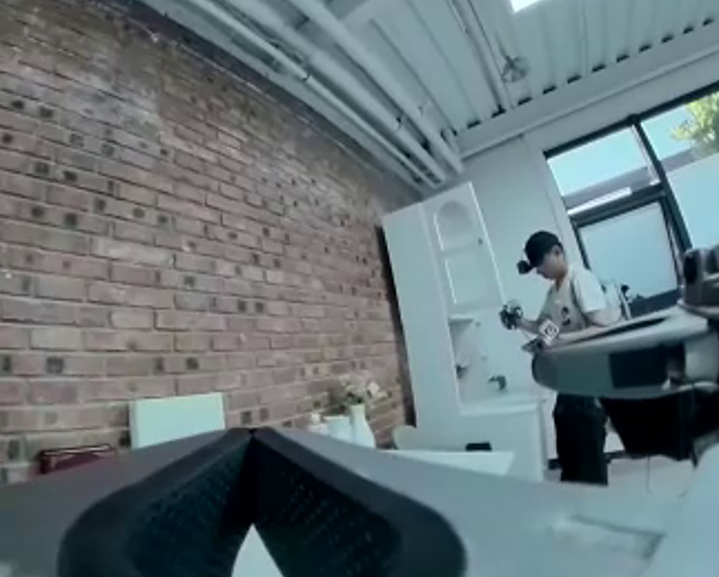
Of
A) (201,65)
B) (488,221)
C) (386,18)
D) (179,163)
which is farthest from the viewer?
(488,221)

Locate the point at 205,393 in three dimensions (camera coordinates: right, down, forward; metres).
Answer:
(-0.404, 0.299, 0.839)

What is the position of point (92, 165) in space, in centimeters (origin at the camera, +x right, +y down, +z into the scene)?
(-67.3, -32.2, 64.4)

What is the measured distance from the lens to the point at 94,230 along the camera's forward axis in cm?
63.2

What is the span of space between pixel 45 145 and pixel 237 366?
82.7 centimetres

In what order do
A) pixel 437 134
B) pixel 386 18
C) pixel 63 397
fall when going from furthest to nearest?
pixel 437 134, pixel 386 18, pixel 63 397

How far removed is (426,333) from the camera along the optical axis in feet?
5.994

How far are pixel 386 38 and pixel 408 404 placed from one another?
2.139 meters

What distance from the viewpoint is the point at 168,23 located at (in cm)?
96.6

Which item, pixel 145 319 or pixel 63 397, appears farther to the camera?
pixel 145 319

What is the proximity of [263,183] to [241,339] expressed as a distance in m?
0.638

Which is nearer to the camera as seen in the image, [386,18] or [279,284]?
[279,284]

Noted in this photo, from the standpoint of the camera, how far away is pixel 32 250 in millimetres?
491

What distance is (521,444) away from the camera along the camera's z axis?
1.560 meters

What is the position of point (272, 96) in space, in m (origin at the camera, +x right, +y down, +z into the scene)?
(-0.380, -0.956, 1.479)

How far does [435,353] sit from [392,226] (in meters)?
0.731

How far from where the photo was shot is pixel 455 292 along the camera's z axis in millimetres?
1892

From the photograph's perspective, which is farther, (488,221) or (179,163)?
(488,221)

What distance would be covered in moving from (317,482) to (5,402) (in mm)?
749

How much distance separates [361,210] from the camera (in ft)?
6.426

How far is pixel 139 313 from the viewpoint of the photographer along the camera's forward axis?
0.709 m

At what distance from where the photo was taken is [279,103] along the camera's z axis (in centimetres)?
151.6

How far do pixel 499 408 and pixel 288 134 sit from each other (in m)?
1.720
